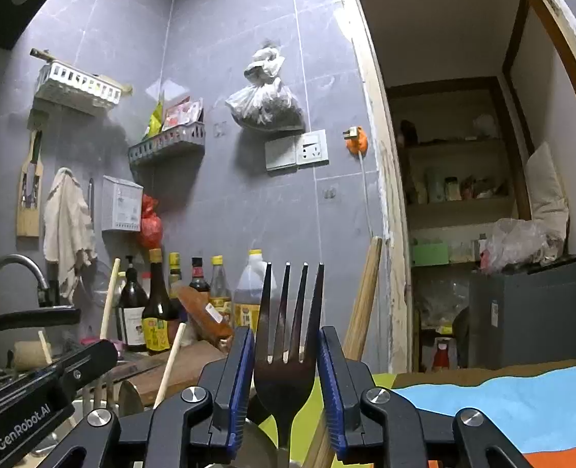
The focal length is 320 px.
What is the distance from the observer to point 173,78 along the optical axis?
40.90 inches

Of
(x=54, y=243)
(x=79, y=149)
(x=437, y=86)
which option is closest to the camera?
(x=54, y=243)

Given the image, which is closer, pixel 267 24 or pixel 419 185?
pixel 267 24

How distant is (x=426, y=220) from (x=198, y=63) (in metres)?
1.592

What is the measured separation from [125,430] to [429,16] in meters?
2.001

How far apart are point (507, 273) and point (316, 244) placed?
737mm

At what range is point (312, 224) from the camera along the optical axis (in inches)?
30.90

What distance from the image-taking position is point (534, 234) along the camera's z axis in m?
0.936

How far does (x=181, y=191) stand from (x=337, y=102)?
1.801 ft

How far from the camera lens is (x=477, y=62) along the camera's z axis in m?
1.605

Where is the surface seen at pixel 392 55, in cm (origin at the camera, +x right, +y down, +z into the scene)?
(69.2, -119.4, 177.0)

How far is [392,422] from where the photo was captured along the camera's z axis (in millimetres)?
64

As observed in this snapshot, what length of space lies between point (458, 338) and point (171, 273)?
1.462 metres

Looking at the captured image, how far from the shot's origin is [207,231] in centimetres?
91.0

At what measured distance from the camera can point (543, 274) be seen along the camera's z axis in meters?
0.817

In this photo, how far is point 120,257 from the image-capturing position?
0.867 meters

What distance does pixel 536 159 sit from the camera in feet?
4.081

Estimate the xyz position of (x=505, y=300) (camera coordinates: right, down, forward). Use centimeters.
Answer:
(74.2, 21.3, 86.6)

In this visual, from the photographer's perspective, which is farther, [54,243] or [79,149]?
[79,149]

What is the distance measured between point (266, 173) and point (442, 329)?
145.1 centimetres

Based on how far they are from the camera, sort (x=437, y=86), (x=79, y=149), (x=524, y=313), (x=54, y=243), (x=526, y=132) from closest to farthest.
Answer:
(x=54, y=243)
(x=79, y=149)
(x=524, y=313)
(x=526, y=132)
(x=437, y=86)

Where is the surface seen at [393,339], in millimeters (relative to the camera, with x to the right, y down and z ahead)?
(253, 248, 693)

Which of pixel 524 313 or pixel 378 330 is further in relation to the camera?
pixel 524 313
